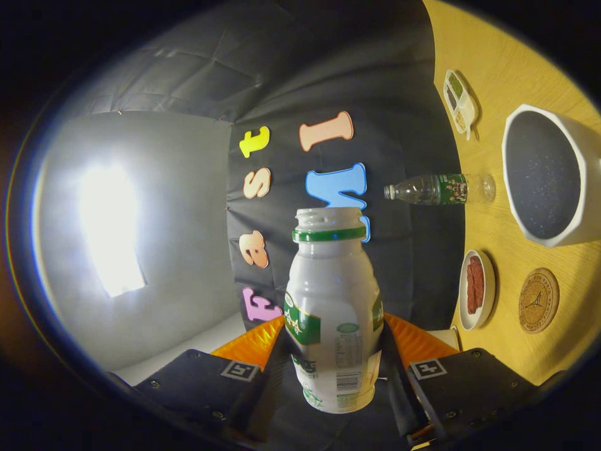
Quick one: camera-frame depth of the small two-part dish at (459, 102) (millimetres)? approximately 283 mm
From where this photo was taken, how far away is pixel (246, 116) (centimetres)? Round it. approximately 105 cm
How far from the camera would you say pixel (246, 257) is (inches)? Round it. approximately 49 in
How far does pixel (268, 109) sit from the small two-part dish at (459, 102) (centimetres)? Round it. approximately 93 cm
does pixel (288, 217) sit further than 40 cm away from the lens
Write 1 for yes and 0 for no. 1
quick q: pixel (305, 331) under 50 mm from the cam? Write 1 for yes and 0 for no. 0
